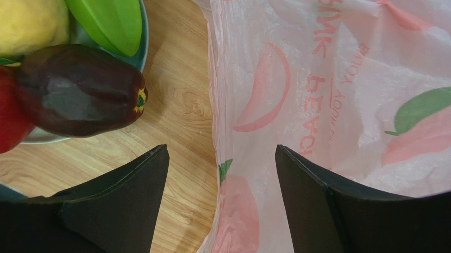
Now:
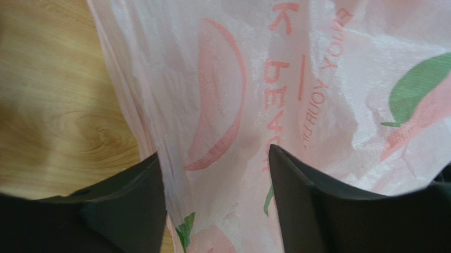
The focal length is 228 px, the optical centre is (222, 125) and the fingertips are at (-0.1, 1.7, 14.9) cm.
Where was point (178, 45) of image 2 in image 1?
[245, 54]
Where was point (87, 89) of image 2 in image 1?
[193, 76]
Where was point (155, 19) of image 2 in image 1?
[236, 39]
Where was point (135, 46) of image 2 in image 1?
[222, 51]
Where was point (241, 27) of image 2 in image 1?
[291, 49]
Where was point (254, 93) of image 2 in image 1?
[296, 97]
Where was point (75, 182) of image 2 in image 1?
[173, 130]
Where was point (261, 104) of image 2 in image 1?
[301, 106]
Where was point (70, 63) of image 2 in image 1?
[189, 60]
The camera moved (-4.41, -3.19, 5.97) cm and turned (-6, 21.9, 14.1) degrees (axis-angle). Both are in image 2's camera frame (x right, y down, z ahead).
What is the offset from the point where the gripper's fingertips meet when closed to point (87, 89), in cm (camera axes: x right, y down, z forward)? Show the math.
Match in image 1: (193, 76)
Lens distortion: small
Without the rotation = (193, 76) rotated by (6, -21.9, -14.1) degrees = (76, 63)
Disparity in y = 63 - 89 = -26 px
Pixels from centre = 63 - 125 = -62 px
Depth = (focal length * move down - pixels from centre * move ahead) / disparity = (228 * (-3.19) - (-62) * 5.97) / (-26) = (-727.32 - (-370.14)) / (-26) = -357.18 / (-26) = 13.7 cm
Right of the camera = (x - centre x) * depth / focal length = (87 - 222) * 13.7 / 228 = -8.1 cm
Down from the camera = (y - centre y) * depth / focal length = (89 - 125) * 13.7 / 228 = -2.2 cm
From the fingertips = (right, down, depth) - fingertips = (-8.1, -2.2, 13.7) - (-0.1, 1.7, 14.9) = (-8.0, -3.9, -1.2) cm
Between the fingers? no
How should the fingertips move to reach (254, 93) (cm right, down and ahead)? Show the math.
Match in image 1: (296, 97)
Lens distortion: small
Without the rotation = (296, 97) rotated by (6, -21.9, -14.1) degrees = (196, 68)
Disparity in x = 196 - 254 = -58 px
Pixels from centre = 196 - 222 = -26 px
Depth = (focal length * move right - pixels from centre * move ahead) / disparity = (228 * (-4.41) - (-26) * 5.97) / (-58) = (-1005.48 - (-155.22)) / (-58) = -850.26 / (-58) = 14.7 cm
Right of the camera = (x - centre x) * depth / focal length = (254 - 222) * 14.7 / 228 = 2.1 cm
Down from the camera = (y - centre y) * depth / focal length = (93 - 125) * 14.7 / 228 = -2.1 cm
From the fingertips = (right, down, depth) - fingertips = (2.1, -2.1, 14.7) - (-0.1, 1.7, 14.9) = (2.2, -3.8, -0.2) cm
Between the fingers? no
